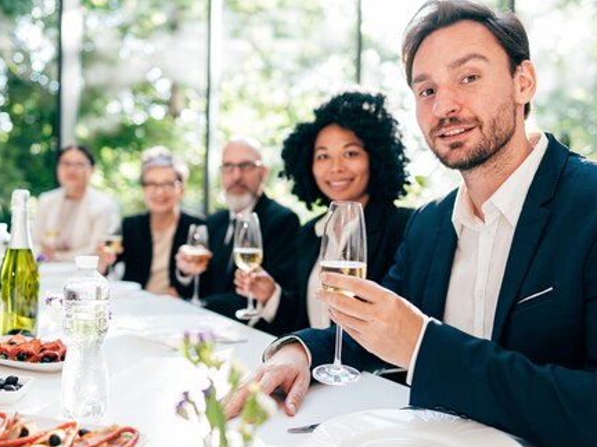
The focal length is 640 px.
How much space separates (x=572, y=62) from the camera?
506 centimetres

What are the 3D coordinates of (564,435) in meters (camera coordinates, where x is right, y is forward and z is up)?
(0.39, 0.96, -0.31)

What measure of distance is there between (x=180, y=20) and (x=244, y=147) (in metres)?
2.77

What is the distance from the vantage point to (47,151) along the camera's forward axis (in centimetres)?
549

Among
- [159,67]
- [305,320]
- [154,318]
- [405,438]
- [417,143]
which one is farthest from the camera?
[159,67]

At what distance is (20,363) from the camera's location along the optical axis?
135 cm

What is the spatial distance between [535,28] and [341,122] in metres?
3.26

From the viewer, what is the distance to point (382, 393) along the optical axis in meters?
1.28

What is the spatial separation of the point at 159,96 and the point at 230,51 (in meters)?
0.77

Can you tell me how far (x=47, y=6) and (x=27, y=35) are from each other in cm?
31

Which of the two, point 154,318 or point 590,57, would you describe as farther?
point 590,57

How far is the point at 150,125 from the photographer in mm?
6016

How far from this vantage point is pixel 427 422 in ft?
3.38

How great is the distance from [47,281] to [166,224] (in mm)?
1208

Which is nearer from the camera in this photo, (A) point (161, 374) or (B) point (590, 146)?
(A) point (161, 374)

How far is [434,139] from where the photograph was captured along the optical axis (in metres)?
1.50

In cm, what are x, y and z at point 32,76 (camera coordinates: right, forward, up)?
(-228, 545, 126)

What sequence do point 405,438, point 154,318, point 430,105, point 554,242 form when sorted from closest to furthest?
1. point 405,438
2. point 554,242
3. point 430,105
4. point 154,318

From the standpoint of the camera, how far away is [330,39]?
5397 mm

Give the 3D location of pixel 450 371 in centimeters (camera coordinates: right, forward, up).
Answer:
(24, 103, -24)

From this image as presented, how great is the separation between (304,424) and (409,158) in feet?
5.64

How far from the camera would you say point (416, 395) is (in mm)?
1083

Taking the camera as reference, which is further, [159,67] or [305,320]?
[159,67]
